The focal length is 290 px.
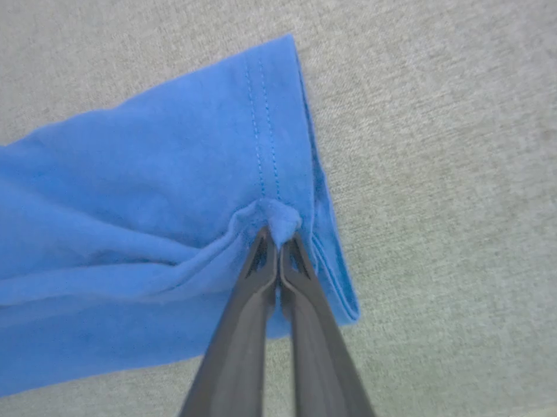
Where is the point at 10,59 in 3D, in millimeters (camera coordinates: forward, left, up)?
(143, 146, 81)

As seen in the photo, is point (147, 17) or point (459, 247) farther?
point (147, 17)

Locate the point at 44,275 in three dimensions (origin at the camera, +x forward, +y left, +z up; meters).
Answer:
(0.111, 0.095, -0.028)

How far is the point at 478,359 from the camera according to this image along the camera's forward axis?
0.10 meters

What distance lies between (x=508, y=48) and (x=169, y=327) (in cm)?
16.2

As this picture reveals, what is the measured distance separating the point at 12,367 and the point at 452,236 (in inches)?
8.33

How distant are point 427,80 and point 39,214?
0.15m

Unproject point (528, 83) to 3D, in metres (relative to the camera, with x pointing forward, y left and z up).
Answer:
(0.094, -0.083, 0.041)

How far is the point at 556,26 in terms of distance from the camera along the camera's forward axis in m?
0.09

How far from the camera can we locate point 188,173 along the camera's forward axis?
4.18 inches

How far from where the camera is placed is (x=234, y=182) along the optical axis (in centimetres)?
10.4

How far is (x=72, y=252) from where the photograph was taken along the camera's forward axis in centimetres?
11.1

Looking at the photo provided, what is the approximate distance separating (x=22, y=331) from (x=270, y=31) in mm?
177

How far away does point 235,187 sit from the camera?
104 mm

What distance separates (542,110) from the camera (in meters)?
0.09

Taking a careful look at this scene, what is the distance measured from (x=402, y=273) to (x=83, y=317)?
0.14 m

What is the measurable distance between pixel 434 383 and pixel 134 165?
13.8 centimetres

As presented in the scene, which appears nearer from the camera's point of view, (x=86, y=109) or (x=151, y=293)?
(x=151, y=293)

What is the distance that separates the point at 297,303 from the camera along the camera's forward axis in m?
0.07

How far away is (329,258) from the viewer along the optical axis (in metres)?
0.11
